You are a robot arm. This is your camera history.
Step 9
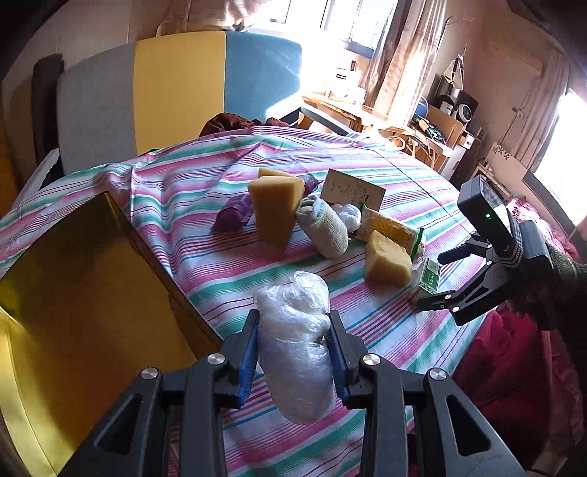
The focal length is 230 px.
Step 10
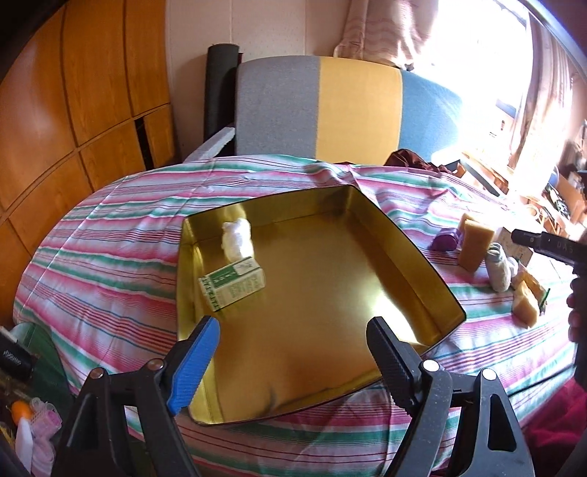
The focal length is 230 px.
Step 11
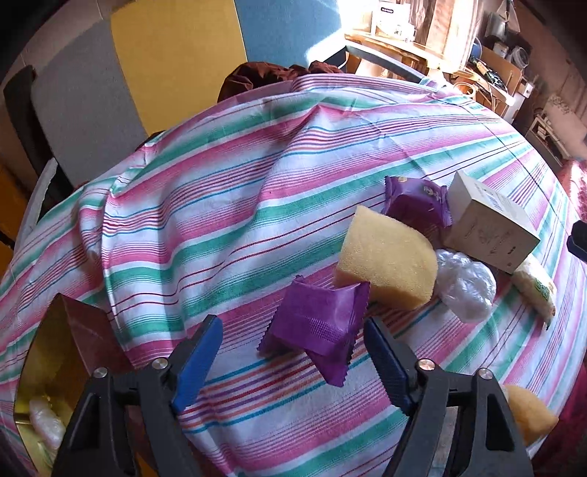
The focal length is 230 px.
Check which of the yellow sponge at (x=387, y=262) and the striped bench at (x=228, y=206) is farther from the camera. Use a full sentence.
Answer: Between the striped bench at (x=228, y=206) and the yellow sponge at (x=387, y=262), the one that lies farther from the camera is the striped bench.
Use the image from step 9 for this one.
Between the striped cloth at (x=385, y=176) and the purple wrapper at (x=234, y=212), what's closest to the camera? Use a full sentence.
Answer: Looking at the striped cloth at (x=385, y=176) and the purple wrapper at (x=234, y=212), the camera sits closer to the purple wrapper.
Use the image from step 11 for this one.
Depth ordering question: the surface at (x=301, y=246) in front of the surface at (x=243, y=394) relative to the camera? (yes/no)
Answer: no
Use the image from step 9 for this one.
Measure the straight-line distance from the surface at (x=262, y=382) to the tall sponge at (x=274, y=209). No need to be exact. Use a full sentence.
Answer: Measured point to point, the surface at (x=262, y=382) and the tall sponge at (x=274, y=209) are 183 millimetres apart.
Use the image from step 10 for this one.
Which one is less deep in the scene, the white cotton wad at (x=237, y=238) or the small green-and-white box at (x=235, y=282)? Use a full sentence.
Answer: The nearer to the camera, of the white cotton wad at (x=237, y=238) and the small green-and-white box at (x=235, y=282), is the small green-and-white box.
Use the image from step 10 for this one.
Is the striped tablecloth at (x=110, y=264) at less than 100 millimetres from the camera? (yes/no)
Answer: no
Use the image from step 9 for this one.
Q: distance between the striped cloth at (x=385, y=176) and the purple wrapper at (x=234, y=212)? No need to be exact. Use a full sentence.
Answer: The actual distance between the striped cloth at (x=385, y=176) and the purple wrapper at (x=234, y=212) is close to 430 millimetres.
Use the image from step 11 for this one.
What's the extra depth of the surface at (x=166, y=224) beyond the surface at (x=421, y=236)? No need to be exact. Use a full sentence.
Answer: The depth gap between the surface at (x=421, y=236) and the farther surface at (x=166, y=224) is 49 millimetres.
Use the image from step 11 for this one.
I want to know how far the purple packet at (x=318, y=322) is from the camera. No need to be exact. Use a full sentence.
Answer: The camera sees the purple packet at (x=318, y=322) at a depth of 108 millimetres.
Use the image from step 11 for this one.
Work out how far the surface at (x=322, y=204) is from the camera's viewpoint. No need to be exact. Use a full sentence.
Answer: Relative to the camera, the surface at (x=322, y=204) sits at a depth of 188 millimetres.
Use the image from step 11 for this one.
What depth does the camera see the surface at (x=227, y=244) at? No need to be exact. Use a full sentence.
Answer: The range from the camera to the surface at (x=227, y=244) is 169 millimetres.
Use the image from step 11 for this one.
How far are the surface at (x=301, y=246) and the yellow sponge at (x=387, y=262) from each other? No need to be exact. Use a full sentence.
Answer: The straight-line distance between the surface at (x=301, y=246) and the yellow sponge at (x=387, y=262) is 68 millimetres.
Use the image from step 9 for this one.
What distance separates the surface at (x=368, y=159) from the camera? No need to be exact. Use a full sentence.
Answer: The range from the camera to the surface at (x=368, y=159) is 567 millimetres.
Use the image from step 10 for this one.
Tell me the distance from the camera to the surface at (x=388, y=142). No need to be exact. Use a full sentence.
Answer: The distance between the lens and the surface at (x=388, y=142) is 864 millimetres.
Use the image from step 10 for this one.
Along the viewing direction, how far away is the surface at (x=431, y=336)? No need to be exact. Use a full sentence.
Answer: The photo places the surface at (x=431, y=336) at a depth of 222 millimetres.
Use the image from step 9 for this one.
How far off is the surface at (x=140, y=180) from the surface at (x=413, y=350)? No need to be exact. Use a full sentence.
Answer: The segment joining the surface at (x=413, y=350) and the surface at (x=140, y=180) has a length of 491 millimetres.
